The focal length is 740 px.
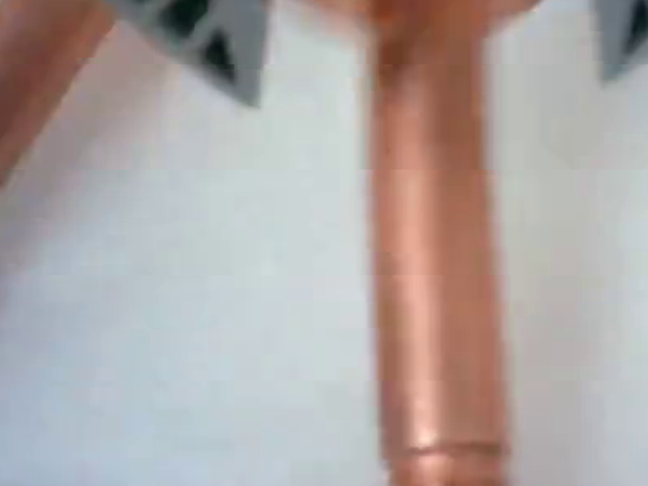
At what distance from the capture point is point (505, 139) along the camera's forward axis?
0.551 feet

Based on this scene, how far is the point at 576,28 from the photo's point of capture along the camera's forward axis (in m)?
0.16

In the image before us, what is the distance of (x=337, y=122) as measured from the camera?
16.5cm

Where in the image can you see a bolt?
(429, 272)

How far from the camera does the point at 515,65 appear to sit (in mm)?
160

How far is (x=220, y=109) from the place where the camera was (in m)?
0.16
